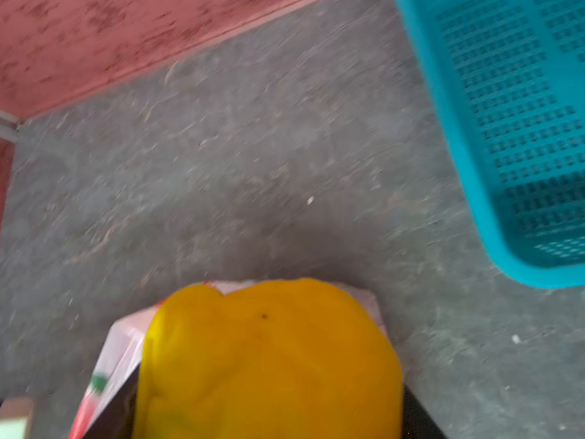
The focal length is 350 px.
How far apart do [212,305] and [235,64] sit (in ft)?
1.663

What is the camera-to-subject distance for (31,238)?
0.616 meters

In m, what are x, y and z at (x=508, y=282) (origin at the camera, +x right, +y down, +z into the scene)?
(0.200, 0.052, 0.356)

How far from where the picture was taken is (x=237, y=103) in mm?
502

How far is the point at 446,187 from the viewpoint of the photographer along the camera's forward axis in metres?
0.386

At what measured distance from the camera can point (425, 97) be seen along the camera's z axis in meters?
0.408

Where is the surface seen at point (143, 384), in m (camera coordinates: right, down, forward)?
(-0.032, 0.032, 0.075)

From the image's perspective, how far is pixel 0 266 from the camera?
24.84 inches

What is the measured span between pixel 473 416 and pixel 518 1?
0.400 metres

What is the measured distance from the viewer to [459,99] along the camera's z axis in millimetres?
389

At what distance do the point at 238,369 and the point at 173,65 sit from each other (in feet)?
1.975

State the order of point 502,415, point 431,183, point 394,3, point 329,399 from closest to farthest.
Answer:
point 329,399 → point 502,415 → point 431,183 → point 394,3

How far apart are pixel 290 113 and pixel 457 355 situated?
31.9 centimetres

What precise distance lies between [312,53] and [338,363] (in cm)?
46.9

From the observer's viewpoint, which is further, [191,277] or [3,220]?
[3,220]

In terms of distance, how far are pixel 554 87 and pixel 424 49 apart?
0.509 ft

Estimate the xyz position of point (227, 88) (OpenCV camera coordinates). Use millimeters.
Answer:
(-102, -193, 514)

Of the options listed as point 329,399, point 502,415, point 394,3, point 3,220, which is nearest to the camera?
point 329,399

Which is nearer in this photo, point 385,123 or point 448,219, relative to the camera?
point 448,219

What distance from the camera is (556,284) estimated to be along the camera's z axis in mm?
257

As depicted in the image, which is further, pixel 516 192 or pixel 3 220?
pixel 3 220

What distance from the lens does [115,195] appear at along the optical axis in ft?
1.827

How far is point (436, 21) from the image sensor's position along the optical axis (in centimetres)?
41.4
